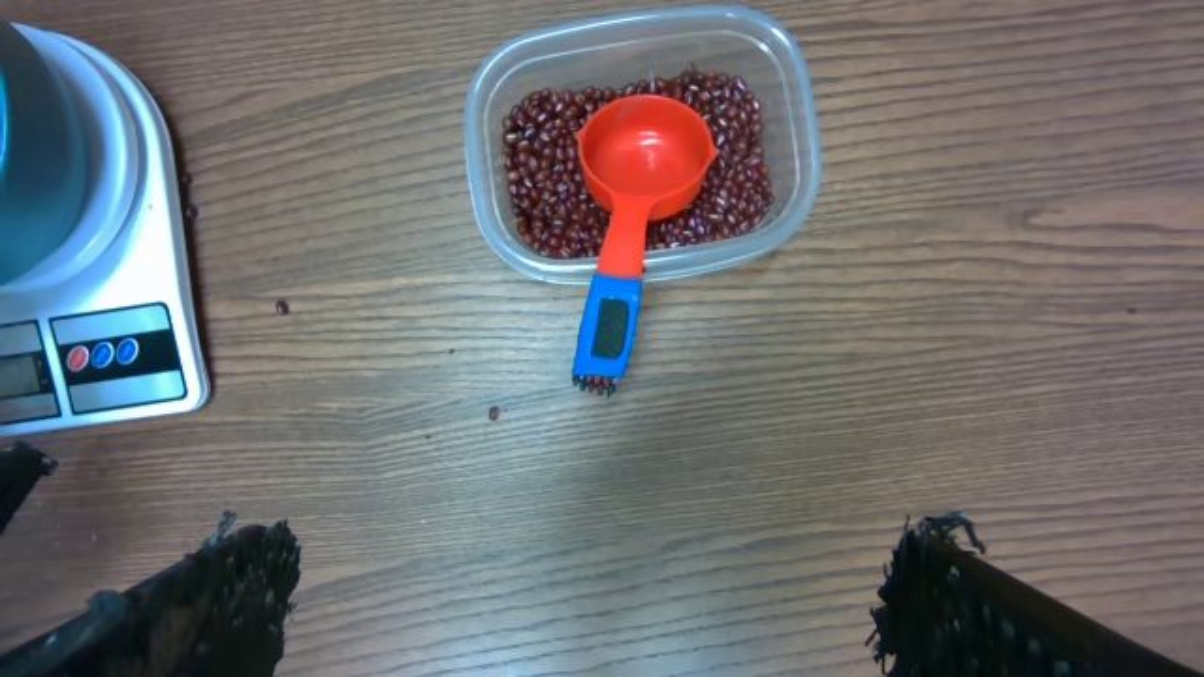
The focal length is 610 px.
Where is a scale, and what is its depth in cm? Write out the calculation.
Pixel: (102, 365)
Edges: (104, 55), (104, 422)
Size in pixels = 422 - 55 = 367 px
Physical size ≈ 20.3 cm
Distance = focal length × physical size / size in pixels = 610 × 20.3 / 367 = 33.7 cm
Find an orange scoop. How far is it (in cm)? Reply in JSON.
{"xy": [646, 143], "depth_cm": 31.4}
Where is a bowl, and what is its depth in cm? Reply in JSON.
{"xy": [608, 49], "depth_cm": 28.9}
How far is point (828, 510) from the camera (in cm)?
34.7
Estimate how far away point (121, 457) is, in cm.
35.7
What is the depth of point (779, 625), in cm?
34.7
